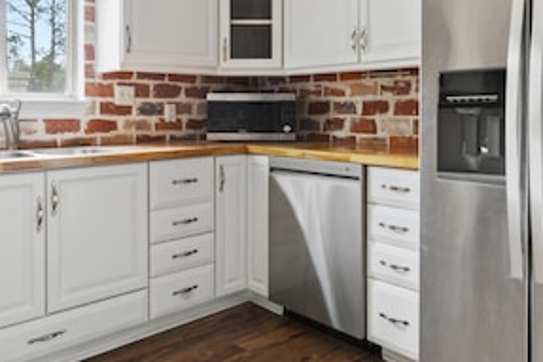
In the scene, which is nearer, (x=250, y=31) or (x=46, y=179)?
(x=46, y=179)

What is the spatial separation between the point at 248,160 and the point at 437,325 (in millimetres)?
1353

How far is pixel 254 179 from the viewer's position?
2.87 m

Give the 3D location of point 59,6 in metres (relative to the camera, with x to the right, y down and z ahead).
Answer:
(-1.15, -0.96, 2.75)

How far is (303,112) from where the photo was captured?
131 inches

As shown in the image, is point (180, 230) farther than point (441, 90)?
Yes

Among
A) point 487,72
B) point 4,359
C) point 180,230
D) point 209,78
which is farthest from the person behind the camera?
point 209,78

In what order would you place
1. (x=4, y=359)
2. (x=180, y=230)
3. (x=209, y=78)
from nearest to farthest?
(x=4, y=359) < (x=180, y=230) < (x=209, y=78)

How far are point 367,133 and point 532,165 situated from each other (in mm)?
1481

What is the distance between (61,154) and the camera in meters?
2.47

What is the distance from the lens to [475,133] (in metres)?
1.76

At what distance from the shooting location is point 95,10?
2.81m

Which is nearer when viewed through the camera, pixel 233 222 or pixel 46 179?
pixel 46 179

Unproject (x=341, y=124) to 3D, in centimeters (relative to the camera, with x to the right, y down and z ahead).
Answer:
(43, -36, 310)

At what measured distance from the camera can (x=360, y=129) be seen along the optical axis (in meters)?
2.99

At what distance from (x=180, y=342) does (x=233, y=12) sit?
1.81m

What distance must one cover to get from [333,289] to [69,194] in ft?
4.14

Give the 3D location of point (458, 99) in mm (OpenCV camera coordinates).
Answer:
(652, -288, 1740)

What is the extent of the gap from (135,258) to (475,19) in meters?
1.84

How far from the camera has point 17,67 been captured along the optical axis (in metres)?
2.64

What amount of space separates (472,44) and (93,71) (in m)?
2.07

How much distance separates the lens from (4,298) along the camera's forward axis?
7.20 ft

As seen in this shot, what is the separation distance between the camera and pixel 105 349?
2.56 metres
